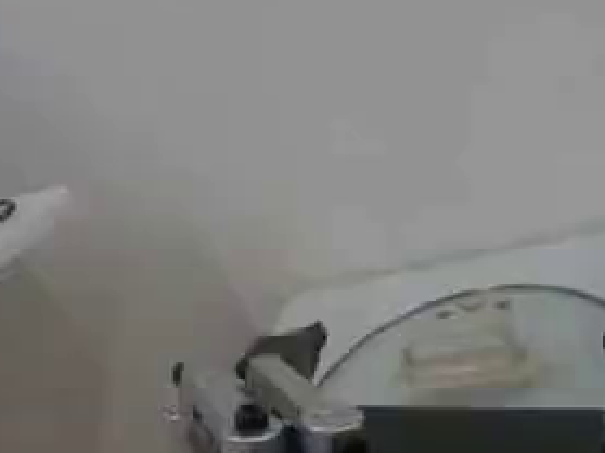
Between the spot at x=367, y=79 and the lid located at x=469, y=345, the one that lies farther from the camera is the spot at x=367, y=79.
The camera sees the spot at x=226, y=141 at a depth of 31 inches.
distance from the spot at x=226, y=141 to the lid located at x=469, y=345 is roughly 14 inches
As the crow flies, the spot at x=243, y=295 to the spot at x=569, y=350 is 16 inches.
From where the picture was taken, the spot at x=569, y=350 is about 22 inches away.
